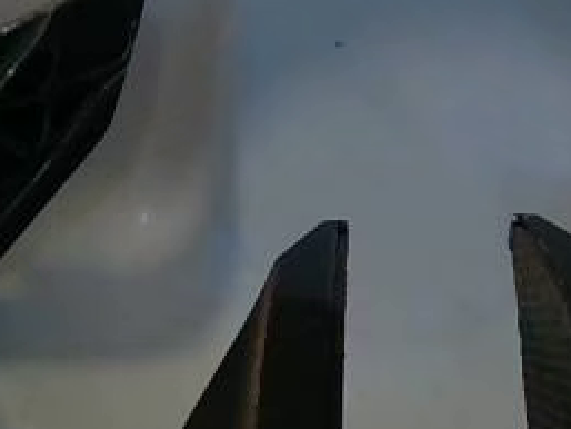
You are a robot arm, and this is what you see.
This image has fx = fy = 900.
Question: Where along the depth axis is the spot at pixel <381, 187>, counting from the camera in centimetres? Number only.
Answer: 15.7

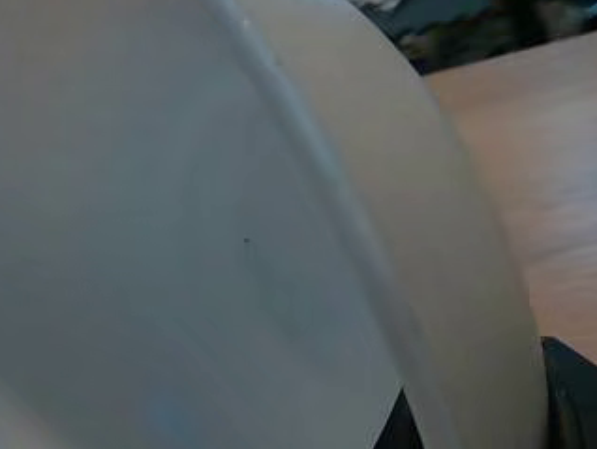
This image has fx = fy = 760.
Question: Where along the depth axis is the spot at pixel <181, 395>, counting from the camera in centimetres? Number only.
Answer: 16.5

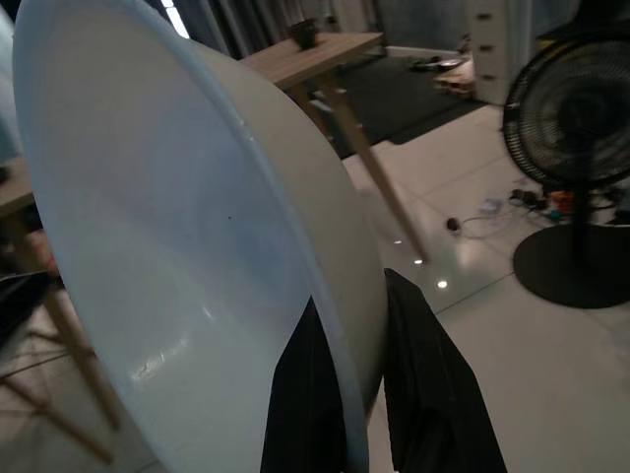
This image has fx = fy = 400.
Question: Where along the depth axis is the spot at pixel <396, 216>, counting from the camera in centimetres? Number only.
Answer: 114.5

